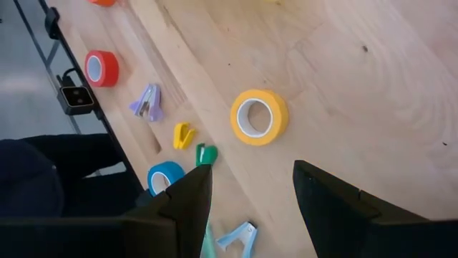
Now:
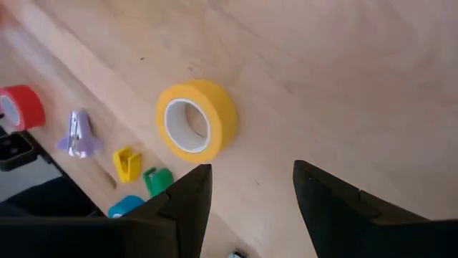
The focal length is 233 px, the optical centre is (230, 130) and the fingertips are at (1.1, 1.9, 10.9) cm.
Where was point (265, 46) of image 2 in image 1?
[323, 83]
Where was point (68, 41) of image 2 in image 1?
[170, 33]
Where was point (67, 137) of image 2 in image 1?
[138, 102]
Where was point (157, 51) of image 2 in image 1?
[243, 63]
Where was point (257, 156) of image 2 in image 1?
[293, 152]
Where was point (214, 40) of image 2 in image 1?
[289, 69]
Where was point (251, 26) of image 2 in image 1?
[318, 69]
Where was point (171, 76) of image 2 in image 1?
[247, 82]
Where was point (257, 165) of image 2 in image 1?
[290, 158]
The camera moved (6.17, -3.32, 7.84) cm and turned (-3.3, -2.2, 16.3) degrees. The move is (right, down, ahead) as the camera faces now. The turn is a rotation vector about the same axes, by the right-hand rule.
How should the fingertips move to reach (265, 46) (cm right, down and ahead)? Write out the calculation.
Same point in image 1: (323, 83)
Lens distortion: small
With the camera's turn undone = (323, 83) rotated by (3.3, 2.2, -16.3) degrees = (316, 42)
Disparity in x = 316 - 265 = 51 px
Pixels from centre = 316 - 230 = 86 px
Depth = (focal length × move right - pixels from centre × move ahead) / disparity = (233 × 6.17 - 86 × 7.84) / 51 = (1437.61 - 674.24) / 51 = 763.37 / 51 = 15.0 cm
Right of the camera = (x - centre x) × depth / focal length = (265 - 230) × 15.0 / 233 = 2.3 cm
Down from the camera = (y - centre y) × depth / focal length = (46 - 130) × 15.0 / 233 = -5.4 cm
From the fingertips = (right, down, depth) - fingertips = (2.3, -5.4, 15.0) - (1.1, 1.9, 10.9) = (1.2, -7.3, 4.1) cm
Between the fingers? no
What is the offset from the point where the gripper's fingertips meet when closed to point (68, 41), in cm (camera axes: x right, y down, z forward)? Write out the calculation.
Same point in image 1: (170, 33)
Lens distortion: small
With the camera's turn undone = (170, 33) rotated by (3.3, 2.2, -16.3) degrees = (151, 38)
Disparity in x = 151 - 68 = 83 px
Pixels from centre = 151 - 230 = -79 px
Depth = (focal length × move right - pixels from centre × move ahead) / disparity = (233 × 6.17 - (-79) × 7.84) / 83 = (1437.61 - (-619.36)) / 83 = 2056.97 / 83 = 24.8 cm
Right of the camera ≈ -17.4 cm
Down from the camera ≈ -9.6 cm
From the fingertips = (right, down, depth) - fingertips = (-17.4, -9.6, 24.8) - (1.1, 1.9, 10.9) = (-18.5, -11.5, 13.9) cm
Between the fingers? no
